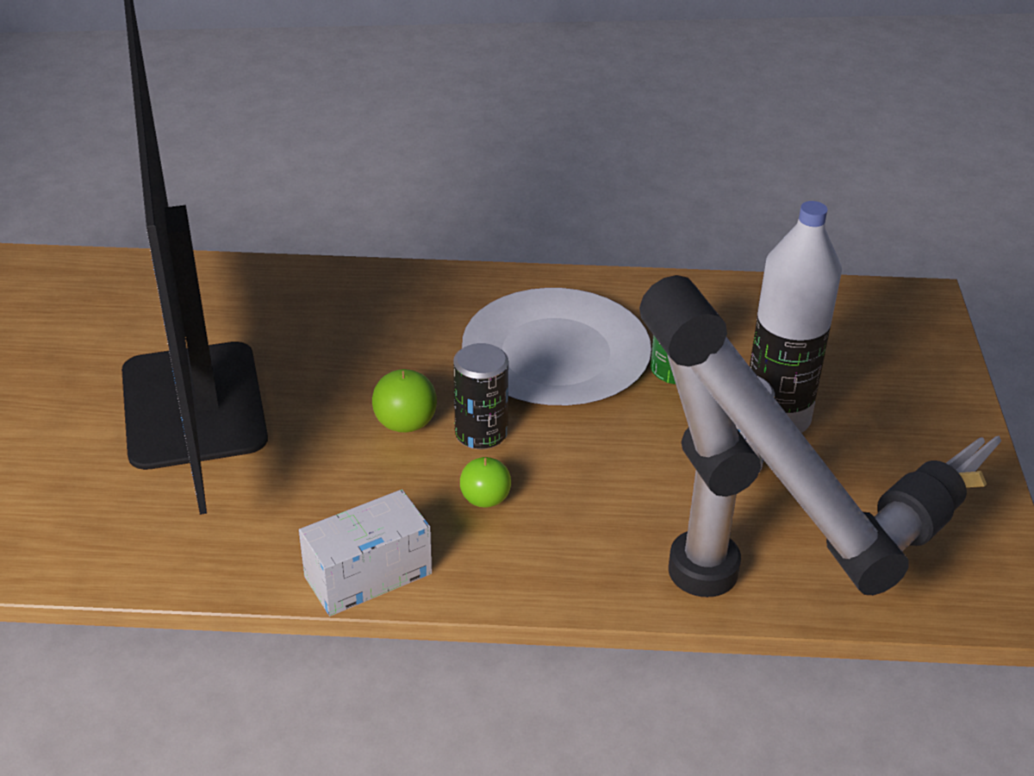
[request] Which one's further back, point (684,73) or the bottle at pixel (797,314)?
[reply] point (684,73)
[request] Pick the nearer of the monitor at pixel (151,373) and the box at pixel (365,552).
[reply] box
[request] How far back from the lens is the can at pixel (481,396)? Answer in cm.
[reply] 166
[request] Of point (851,306) and point (553,473), which is a longer way from the camera?
[reply] point (851,306)
[request] Distance, the monitor at pixel (151,373) to the bottle at pixel (797,314)? Answer in cm.
[reply] 83
[request] What depth would a depth sensor at the camera report for point (844,565)? Answer in cm.
[reply] 145
